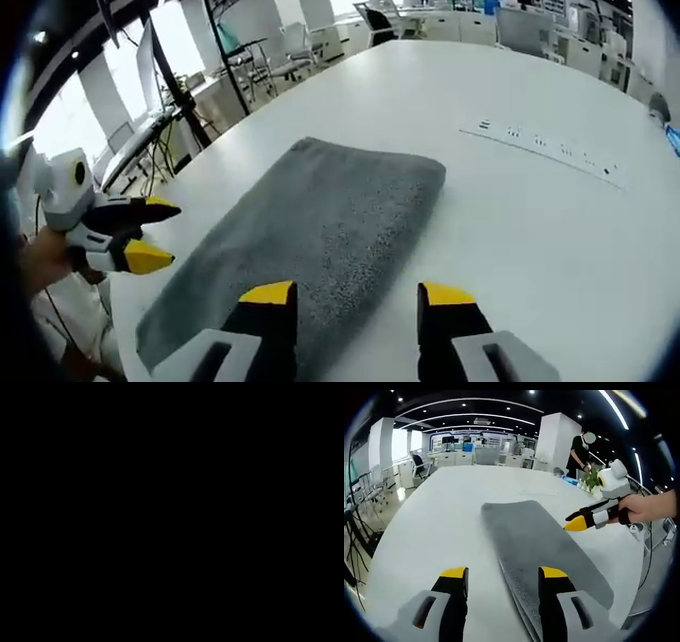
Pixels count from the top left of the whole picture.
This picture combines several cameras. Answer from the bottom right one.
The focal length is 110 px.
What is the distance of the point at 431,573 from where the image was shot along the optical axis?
5.21 inches

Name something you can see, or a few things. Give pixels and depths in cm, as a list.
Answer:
- white table (438,511): 26.7 cm

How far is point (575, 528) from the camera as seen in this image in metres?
0.20

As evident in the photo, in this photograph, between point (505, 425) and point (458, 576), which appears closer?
point (458, 576)

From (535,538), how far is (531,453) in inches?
132.29

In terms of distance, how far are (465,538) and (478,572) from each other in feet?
0.26

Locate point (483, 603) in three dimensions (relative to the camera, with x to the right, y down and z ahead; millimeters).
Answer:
(-34, 118, 117)

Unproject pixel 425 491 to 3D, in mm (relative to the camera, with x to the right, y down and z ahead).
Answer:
(-347, -111, 358)

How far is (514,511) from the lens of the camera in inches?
12.49

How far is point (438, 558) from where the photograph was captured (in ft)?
0.52

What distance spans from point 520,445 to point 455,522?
3662 millimetres

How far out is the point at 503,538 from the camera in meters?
0.23

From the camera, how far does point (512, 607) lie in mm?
117

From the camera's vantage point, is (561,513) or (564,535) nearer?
(564,535)

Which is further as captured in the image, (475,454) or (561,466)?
(561,466)

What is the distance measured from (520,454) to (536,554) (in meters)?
3.50

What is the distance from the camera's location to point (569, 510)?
392mm

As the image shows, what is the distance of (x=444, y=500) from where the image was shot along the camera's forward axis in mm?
317
